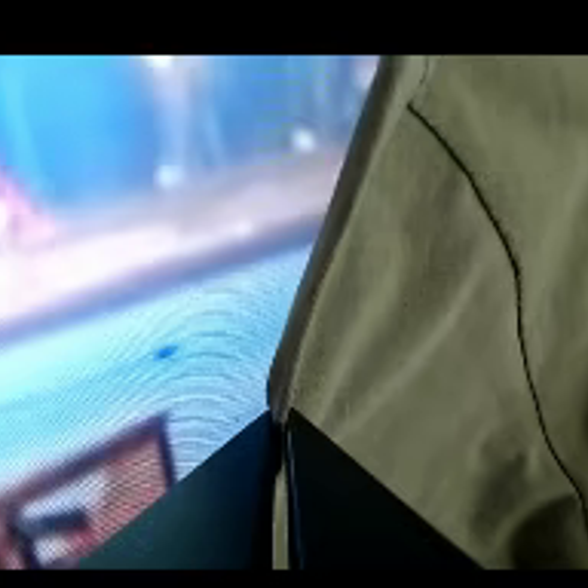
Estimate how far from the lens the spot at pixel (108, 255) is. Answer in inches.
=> 7.4
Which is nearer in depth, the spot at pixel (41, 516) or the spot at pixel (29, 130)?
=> spot at pixel (29, 130)
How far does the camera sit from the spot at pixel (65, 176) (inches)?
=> 6.9
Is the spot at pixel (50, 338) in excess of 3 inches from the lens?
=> Yes.
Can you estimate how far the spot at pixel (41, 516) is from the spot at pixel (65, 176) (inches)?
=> 3.7
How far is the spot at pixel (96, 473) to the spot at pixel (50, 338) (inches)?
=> 1.8
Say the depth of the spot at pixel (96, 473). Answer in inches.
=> 8.1
